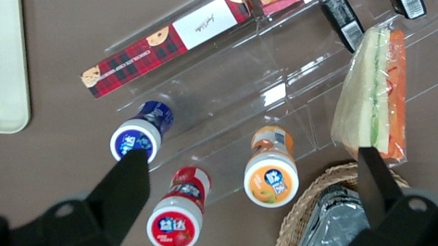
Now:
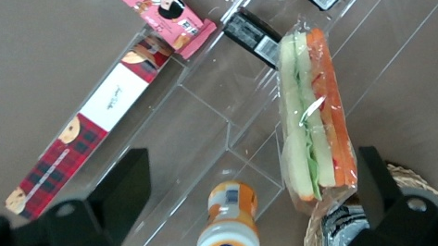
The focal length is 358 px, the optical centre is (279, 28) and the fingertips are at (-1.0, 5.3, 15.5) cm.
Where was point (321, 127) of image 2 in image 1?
[386, 107]
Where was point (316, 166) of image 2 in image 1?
[376, 134]
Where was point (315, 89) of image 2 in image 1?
[389, 76]
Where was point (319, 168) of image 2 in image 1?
[378, 137]
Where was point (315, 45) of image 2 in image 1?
[396, 43]
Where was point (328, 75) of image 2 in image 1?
[401, 70]
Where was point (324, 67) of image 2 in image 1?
[400, 62]
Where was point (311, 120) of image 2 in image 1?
[380, 99]
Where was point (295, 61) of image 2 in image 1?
[377, 50]
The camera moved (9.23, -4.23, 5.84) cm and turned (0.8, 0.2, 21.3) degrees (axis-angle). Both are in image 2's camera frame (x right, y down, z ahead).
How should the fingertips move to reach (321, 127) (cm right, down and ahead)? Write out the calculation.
Match in image 1: (386, 107)
Lens distortion: small
Corrected for the turn = (386, 107) rotated by (-0.8, -0.2, -21.3) degrees = (407, 68)
Parallax in x = 407 − 321 = 86 px
Pixels from centre = 407 − 279 = 128 px
Depth = (focal length × move right − pixels from centre × move ahead) ÷ parallax = (358 × 9.23 − 128 × 5.84) ÷ 86 = (3304.34 − 747.52) ÷ 86 = 2556.82 ÷ 86 = 29.7 cm
Right of the camera = (x − centre x) × depth ÷ focal length = (321 − 279) × 29.7 ÷ 358 = 3.5 cm
Down from the camera = (y − centre y) × depth ÷ focal length = (127 − 28) × 29.7 ÷ 358 = 8.2 cm
Offset = (right, down, depth) − fingertips = (3.5, 8.2, 29.7) − (-1.0, 5.3, 15.5) = (4.5, 2.9, 14.2) cm
Between the fingers? no
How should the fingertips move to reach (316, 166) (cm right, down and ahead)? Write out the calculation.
Match in image 1: (376, 134)
Lens distortion: small
Corrected for the turn = (376, 134) rotated by (-0.8, -0.2, -21.3) degrees = (408, 97)
Parallax in x = 408 − 316 = 92 px
Pixels from centre = 408 − 279 = 129 px
Depth = (focal length × move right − pixels from centre × move ahead) ÷ parallax = (358 × 9.23 − 129 × 5.84) ÷ 92 = (3304.34 − 753.36) ÷ 92 = 2550.98 ÷ 92 = 27.7 cm
Right of the camera = (x − centre x) × depth ÷ focal length = (316 − 279) × 27.7 ÷ 358 = 2.9 cm
Down from the camera = (y − centre y) × depth ÷ focal length = (166 − 28) × 27.7 ÷ 358 = 10.7 cm
Offset = (right, down, depth) − fingertips = (2.9, 10.7, 27.7) − (-1.0, 5.3, 15.5) = (3.9, 5.4, 12.2) cm
Between the fingers? no
